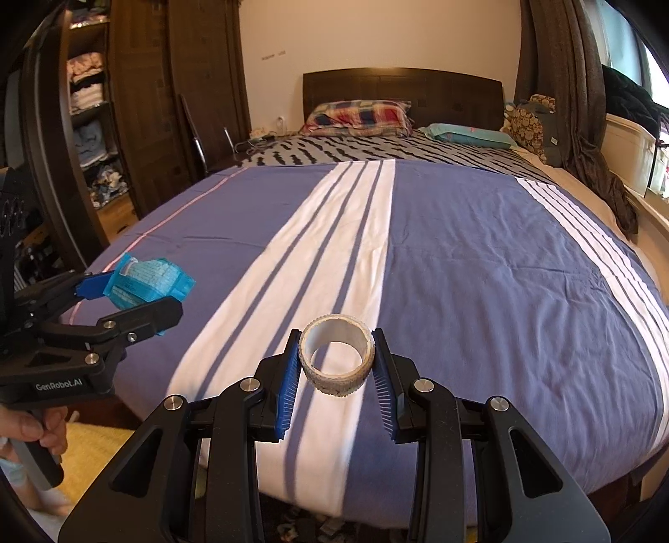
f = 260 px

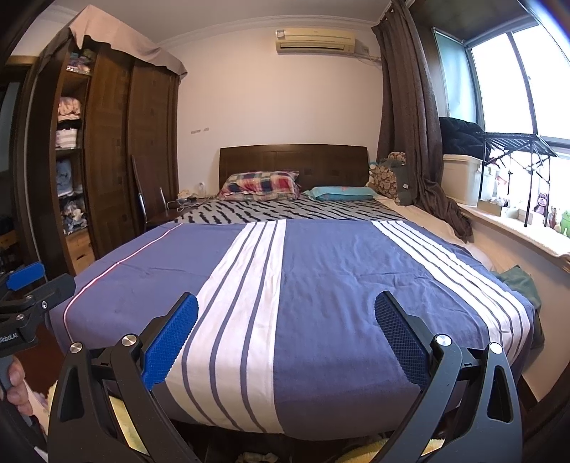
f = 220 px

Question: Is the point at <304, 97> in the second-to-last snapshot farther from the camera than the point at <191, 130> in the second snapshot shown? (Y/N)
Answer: N

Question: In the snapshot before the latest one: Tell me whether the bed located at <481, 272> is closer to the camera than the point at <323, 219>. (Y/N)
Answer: Y

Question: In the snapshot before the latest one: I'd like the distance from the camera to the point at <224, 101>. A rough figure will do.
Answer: 153 centimeters

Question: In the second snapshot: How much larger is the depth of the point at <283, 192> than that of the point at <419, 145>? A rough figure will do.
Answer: 44 centimeters

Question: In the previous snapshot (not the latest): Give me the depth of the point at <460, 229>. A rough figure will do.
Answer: 41 centimeters

